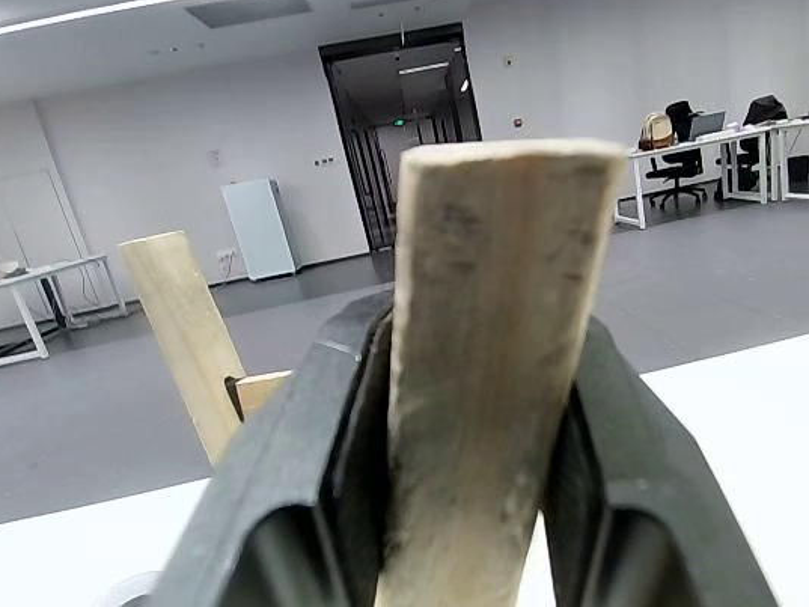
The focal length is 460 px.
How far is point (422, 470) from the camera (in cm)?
6.7
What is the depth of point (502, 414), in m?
0.064
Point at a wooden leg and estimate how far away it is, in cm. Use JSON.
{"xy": [503, 222], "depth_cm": 5.6}
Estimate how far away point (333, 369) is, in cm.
6.5
